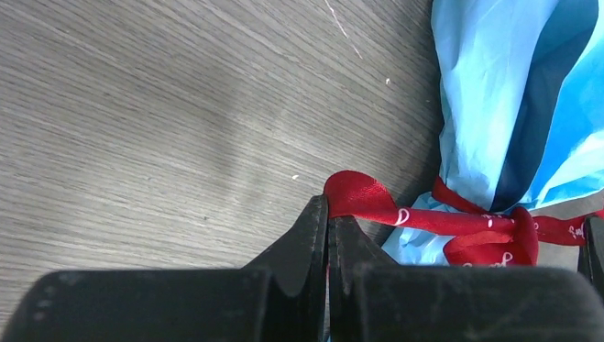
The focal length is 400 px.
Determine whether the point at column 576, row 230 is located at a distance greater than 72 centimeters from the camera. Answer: No.
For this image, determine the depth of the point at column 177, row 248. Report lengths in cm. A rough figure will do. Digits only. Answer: 20
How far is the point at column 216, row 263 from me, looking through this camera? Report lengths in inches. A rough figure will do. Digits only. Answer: 8
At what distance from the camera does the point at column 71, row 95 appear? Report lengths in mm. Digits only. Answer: 149
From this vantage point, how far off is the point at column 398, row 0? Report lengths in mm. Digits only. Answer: 195
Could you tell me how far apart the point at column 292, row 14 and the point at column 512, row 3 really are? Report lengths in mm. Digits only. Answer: 91
